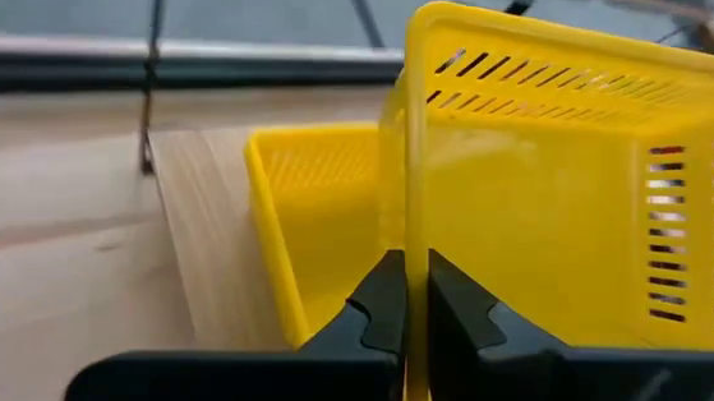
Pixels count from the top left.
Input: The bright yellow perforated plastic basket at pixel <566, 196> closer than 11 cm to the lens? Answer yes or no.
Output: no
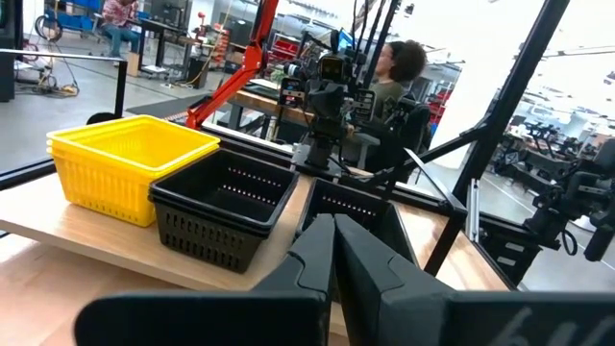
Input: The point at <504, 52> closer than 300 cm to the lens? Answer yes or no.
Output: no
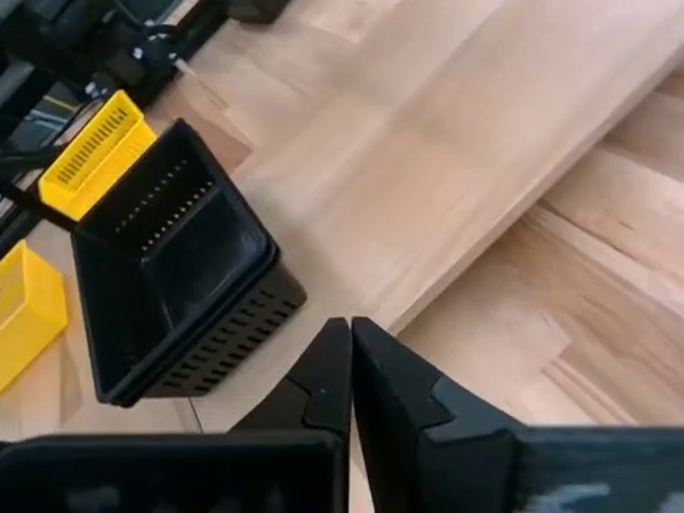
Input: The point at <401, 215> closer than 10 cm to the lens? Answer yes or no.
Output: no
